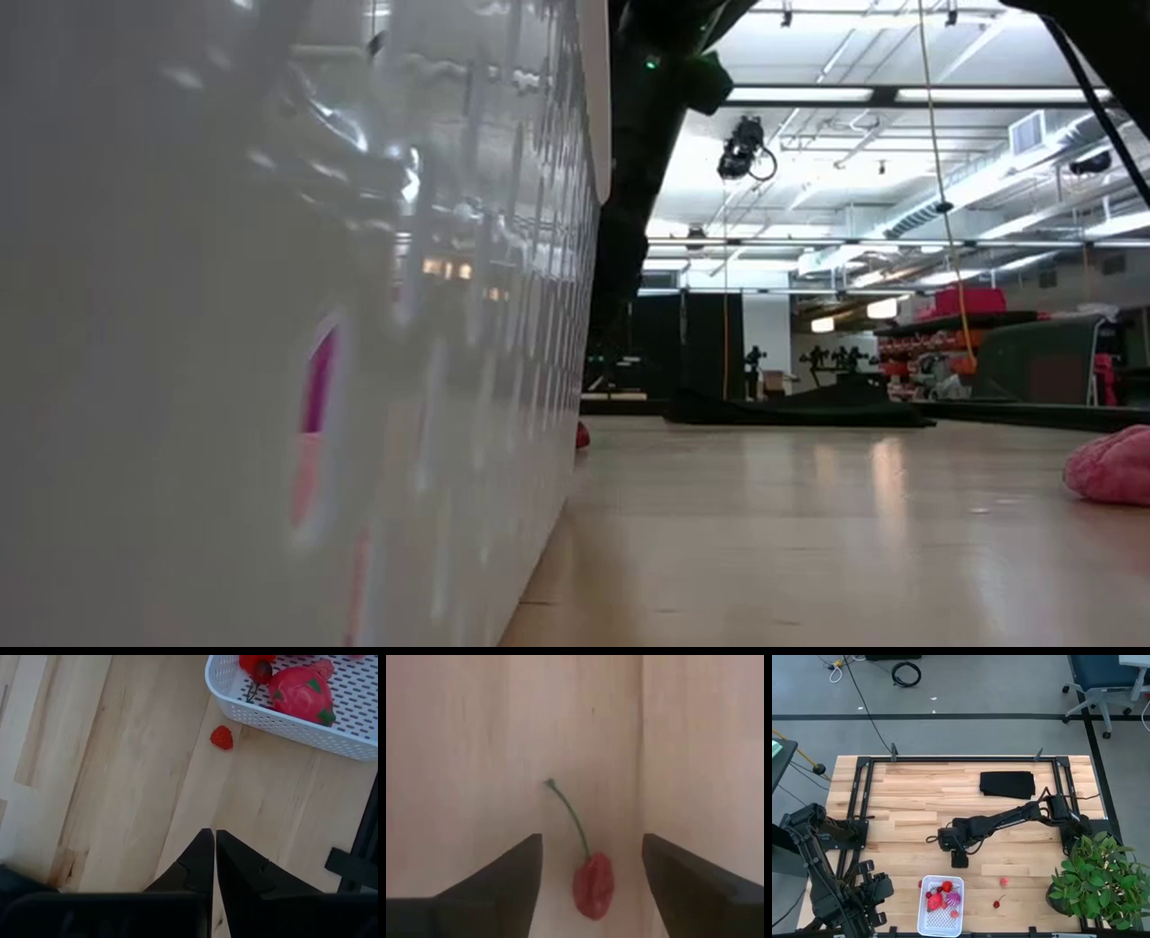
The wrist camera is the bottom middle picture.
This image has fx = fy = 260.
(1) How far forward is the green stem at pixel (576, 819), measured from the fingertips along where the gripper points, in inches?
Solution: 0.6 inches.
